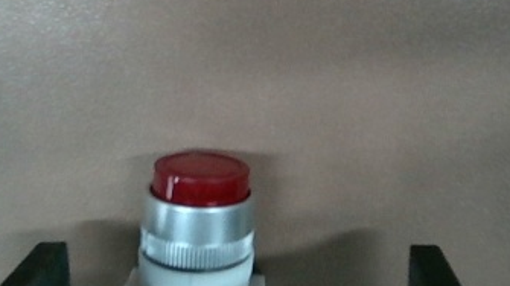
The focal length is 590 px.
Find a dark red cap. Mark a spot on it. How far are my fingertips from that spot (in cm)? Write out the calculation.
Where the fingertips would meet: pixel (238, 279), depth ≈ 16.4 cm
Dark red cap: pixel (191, 178), depth ≈ 13.7 cm
Ahead = object depth − fingertip depth = 13.7 − 16.4 = -2.7 cm
Right of the fingertips ≈ -0.9 cm
Down from the fingertips ≈ -3.4 cm
Total distance = √(ahead² + right² + down²) = √((-2.7)² + (-0.9)² + (-3.4)²) = 4.4 cm
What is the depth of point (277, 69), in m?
0.16
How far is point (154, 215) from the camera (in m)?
0.14
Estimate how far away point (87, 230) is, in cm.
16.0
